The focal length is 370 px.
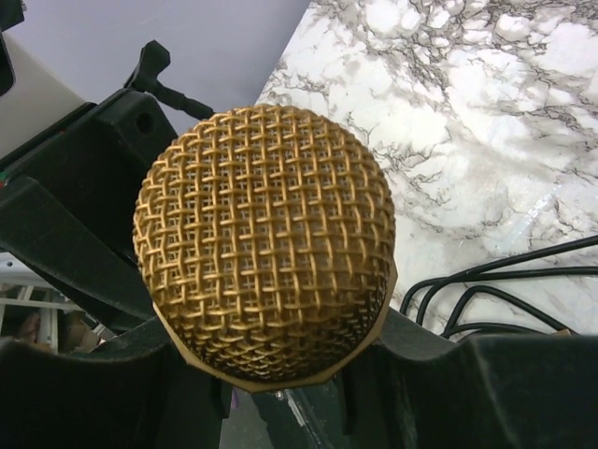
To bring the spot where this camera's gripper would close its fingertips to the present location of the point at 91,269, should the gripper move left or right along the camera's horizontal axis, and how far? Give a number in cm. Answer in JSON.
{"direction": "left", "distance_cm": 6.9}

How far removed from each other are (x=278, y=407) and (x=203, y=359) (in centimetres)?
43.1

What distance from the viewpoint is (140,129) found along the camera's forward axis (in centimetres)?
14.3

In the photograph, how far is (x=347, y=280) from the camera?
0.206ft

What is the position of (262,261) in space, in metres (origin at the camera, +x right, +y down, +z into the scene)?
(-0.006, 0.006, 0.061)

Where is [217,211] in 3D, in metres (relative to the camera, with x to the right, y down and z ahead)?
(-0.015, -0.003, 0.064)

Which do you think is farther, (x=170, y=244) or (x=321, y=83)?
(x=321, y=83)

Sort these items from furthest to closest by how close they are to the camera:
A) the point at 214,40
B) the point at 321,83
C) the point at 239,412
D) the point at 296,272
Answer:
the point at 214,40
the point at 321,83
the point at 239,412
the point at 296,272

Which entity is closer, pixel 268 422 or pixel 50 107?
pixel 50 107

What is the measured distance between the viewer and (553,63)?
31.5 cm

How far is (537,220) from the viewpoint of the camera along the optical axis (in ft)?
0.969

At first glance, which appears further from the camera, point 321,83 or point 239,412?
point 321,83

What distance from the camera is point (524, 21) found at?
34.2cm

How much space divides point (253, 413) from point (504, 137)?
0.438 metres

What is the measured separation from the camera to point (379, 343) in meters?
0.072

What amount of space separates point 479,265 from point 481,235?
27 mm

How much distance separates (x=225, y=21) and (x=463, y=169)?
492 mm

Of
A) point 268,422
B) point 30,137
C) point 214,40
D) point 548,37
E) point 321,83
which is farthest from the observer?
point 214,40

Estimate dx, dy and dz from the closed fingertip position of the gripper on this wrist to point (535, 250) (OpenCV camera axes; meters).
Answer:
(0.194, -0.001, 0.143)

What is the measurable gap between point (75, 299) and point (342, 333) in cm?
13.1

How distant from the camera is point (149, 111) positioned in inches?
5.65

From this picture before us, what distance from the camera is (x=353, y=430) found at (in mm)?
73

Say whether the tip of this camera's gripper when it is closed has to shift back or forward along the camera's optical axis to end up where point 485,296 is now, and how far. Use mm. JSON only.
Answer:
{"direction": "forward", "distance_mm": 162}

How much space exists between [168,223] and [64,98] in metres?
0.112

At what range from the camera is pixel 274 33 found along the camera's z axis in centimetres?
66.9

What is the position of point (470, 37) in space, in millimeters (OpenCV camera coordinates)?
(177, -198, 381)

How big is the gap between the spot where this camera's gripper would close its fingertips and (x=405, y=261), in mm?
253
